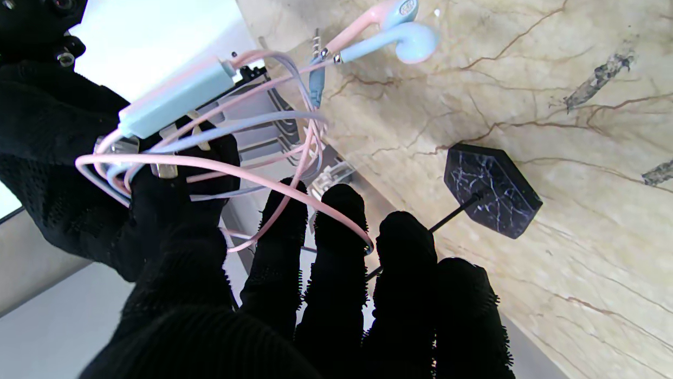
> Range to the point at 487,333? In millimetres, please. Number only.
92
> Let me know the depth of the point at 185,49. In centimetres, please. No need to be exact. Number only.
138
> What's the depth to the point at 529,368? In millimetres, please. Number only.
398
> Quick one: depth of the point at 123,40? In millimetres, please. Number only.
1234
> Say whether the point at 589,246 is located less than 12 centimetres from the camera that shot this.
No.
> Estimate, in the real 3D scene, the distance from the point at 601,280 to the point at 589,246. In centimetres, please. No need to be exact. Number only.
3
